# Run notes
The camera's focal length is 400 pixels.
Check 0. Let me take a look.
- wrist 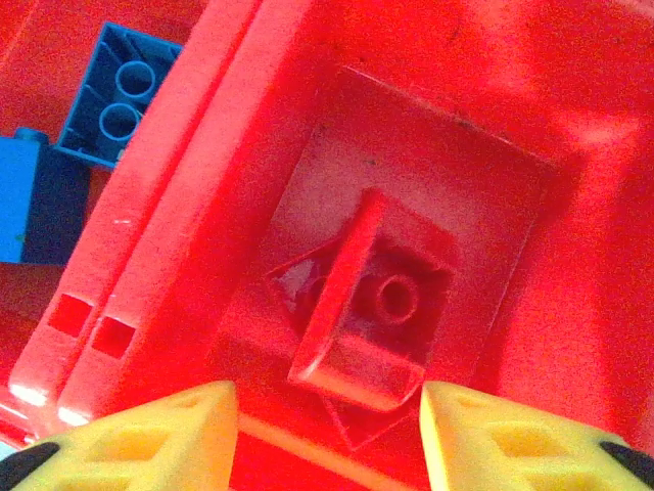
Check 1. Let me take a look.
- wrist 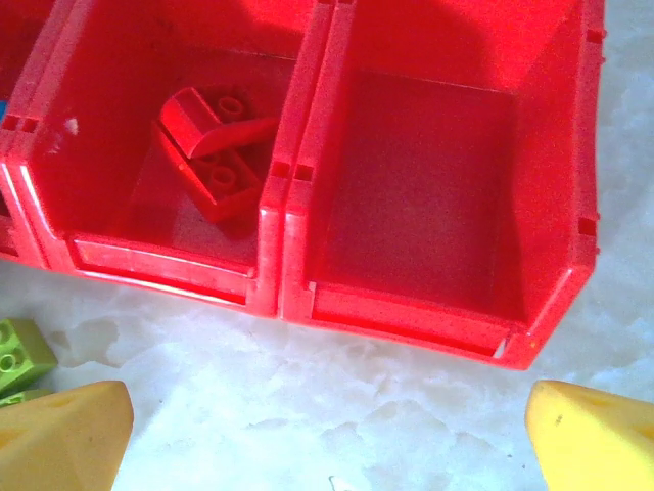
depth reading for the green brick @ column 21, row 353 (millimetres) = 207
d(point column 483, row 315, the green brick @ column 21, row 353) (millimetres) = 233
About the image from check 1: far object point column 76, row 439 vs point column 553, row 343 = point column 553, row 343
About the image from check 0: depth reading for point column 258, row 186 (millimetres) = 112
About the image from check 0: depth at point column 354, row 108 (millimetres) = 161
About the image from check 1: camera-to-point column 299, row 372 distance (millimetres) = 219
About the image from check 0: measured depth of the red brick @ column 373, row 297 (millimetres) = 116
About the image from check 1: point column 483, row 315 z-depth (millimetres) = 180
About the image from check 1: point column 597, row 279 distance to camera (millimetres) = 227
